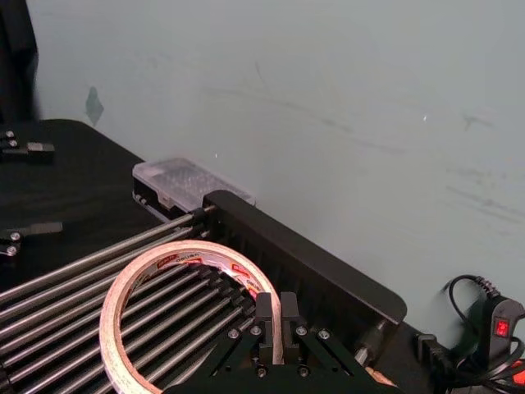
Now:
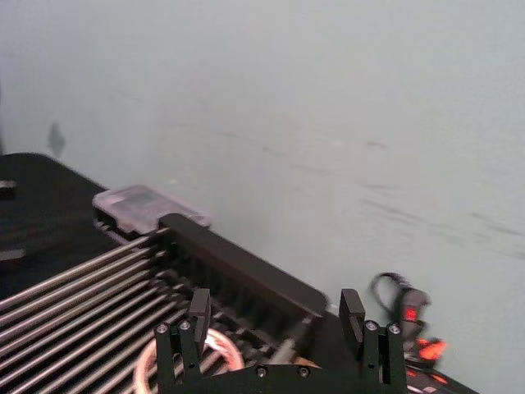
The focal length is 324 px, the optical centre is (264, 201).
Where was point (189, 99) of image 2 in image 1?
[242, 63]
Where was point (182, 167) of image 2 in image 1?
[228, 139]
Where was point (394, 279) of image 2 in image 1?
[478, 283]
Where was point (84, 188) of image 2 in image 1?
[123, 158]
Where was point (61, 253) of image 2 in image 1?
[98, 225]
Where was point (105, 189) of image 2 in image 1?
[142, 160]
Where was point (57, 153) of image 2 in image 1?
[94, 120]
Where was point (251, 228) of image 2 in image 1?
[303, 212]
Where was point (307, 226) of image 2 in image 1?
[372, 213]
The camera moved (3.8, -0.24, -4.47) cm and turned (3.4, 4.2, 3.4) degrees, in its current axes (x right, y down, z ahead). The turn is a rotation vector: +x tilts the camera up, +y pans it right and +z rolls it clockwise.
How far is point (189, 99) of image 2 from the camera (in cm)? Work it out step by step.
In image 1: (242, 63)
Lens distortion: small
Corrected for the turn = (242, 63) rotated by (-3.4, -4.2, -3.4) degrees = (211, 86)
Parallax in x = 211 − 189 = 22 px
Pixels from centre = 211 − 264 = -53 px
Depth = (focal length × move right − pixels from centre × move ahead) ÷ parallax = (324 × 3.8 − (-53) × (-4.47)) ÷ 22 = (1231.2 − 236.91) ÷ 22 = 994.29 ÷ 22 = 45.2 cm
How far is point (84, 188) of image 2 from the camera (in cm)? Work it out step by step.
In image 1: (123, 158)
Lens distortion: small
Corrected for the turn = (123, 158) rotated by (-3.4, -4.2, -3.4) degrees = (93, 186)
Parallax in x = 93 − 84 = 9 px, too small to triangulate
Estimated depth ≈ 60.8 cm
